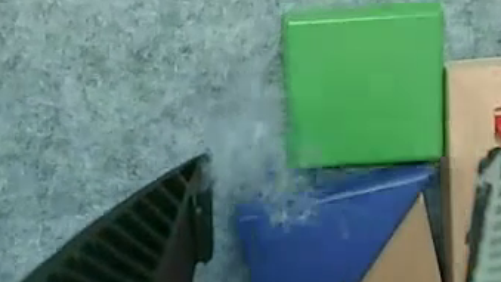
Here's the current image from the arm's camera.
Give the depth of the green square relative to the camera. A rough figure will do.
Approximately 15 cm

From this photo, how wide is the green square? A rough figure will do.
Approximately 3 cm

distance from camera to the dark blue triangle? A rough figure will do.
Approximately 16 cm

